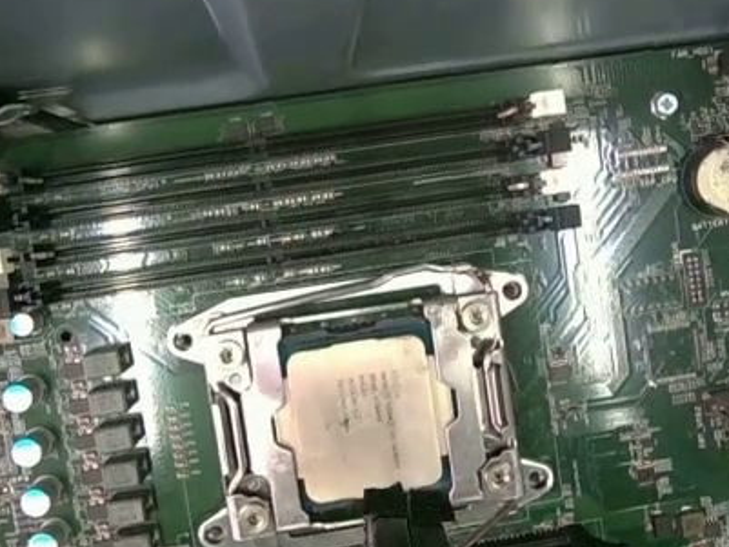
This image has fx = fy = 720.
Could you check if the point at (379, 242) is closer to the camera than 10 cm? (Y/N)
Answer:
N.
The point at (219, 213): less than 30 cm from camera? (Y/N)
Answer:
Y.
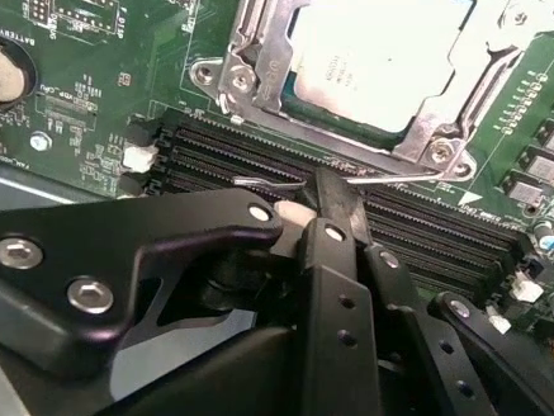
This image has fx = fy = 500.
Could you check if the point at (497, 192) is closer to the camera than 11 cm? (Y/N)
Answer:
N.
The point at (98, 31): less than 12 cm from camera? (Y/N)
Answer:
N.
